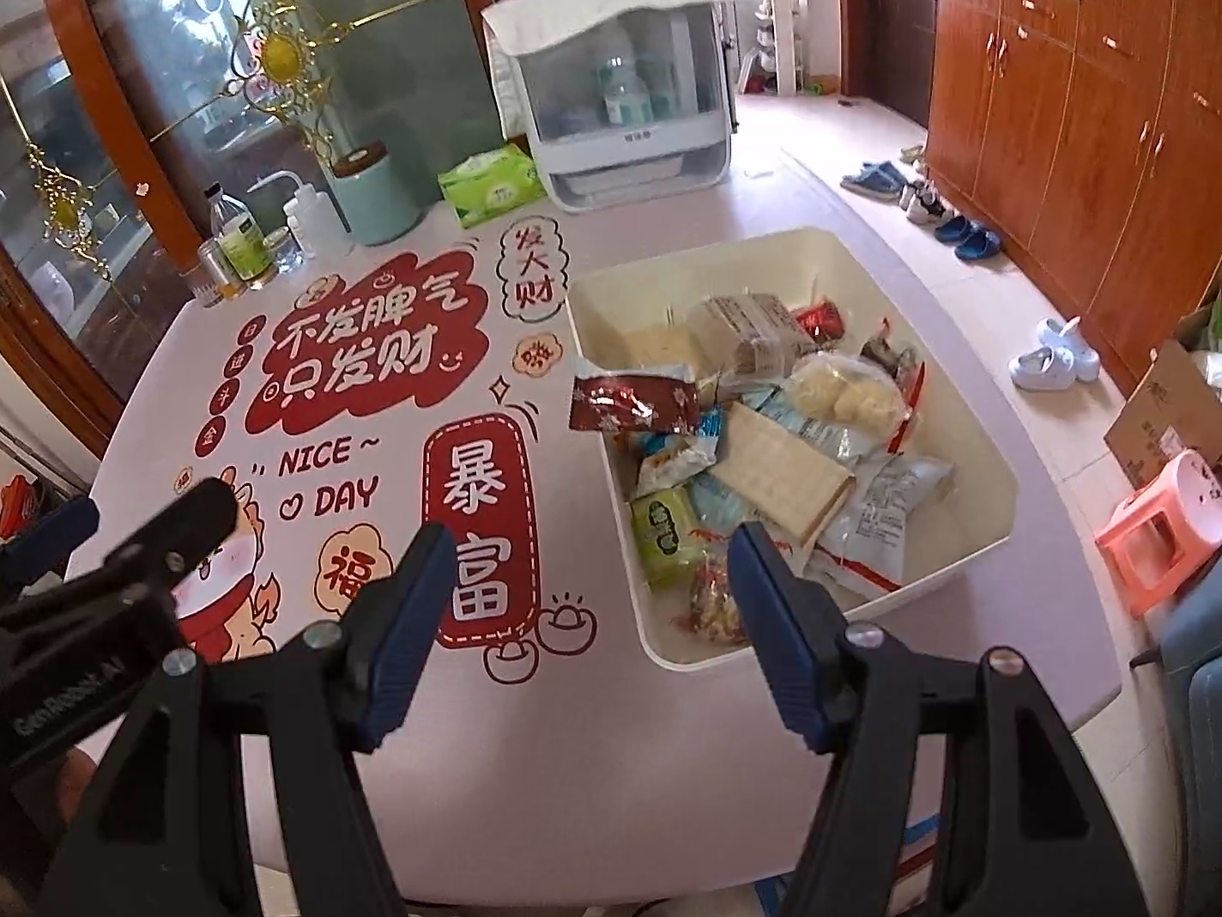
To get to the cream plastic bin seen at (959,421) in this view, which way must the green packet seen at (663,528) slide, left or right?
Right.
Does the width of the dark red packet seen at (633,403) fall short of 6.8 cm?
Yes.
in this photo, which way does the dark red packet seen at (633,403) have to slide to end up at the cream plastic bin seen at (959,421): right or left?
Right.
